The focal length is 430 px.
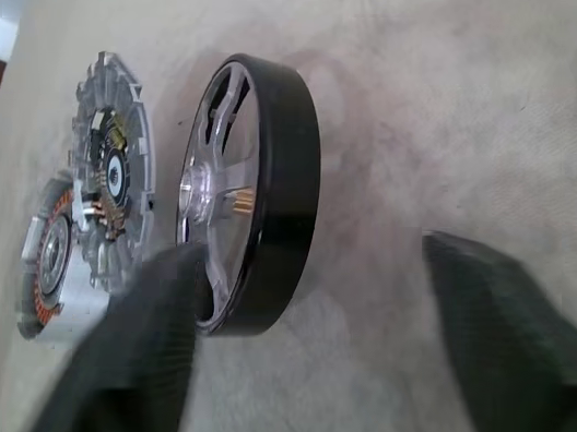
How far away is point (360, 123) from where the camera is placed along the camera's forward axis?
0.402 feet

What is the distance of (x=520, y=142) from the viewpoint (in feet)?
0.300

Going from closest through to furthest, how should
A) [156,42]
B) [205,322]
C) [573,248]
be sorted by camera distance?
[573,248] → [205,322] → [156,42]

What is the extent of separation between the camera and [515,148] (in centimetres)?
9.2

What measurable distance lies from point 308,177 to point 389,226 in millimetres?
24

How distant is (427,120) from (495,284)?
49 millimetres

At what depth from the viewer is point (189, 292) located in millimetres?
84

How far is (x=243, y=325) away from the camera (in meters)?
0.115

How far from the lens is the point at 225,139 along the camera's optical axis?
0.484ft

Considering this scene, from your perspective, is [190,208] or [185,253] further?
[190,208]

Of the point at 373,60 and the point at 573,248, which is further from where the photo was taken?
the point at 373,60

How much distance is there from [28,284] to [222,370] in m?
0.157

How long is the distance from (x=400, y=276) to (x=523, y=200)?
3.2 centimetres

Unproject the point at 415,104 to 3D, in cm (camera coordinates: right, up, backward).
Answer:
(3.3, 2.9, -11.0)

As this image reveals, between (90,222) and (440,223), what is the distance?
149 mm

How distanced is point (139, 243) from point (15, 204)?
0.322m

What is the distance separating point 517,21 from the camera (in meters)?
0.094

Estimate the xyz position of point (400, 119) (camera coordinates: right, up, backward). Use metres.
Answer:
(0.029, 0.025, -0.113)

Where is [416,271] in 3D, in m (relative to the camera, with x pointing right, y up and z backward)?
(0.030, -0.013, -0.102)

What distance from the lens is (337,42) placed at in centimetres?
13.5

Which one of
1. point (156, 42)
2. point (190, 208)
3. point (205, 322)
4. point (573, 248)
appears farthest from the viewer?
point (156, 42)

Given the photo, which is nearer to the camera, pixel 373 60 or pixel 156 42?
pixel 373 60

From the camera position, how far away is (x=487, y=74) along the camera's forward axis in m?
0.098
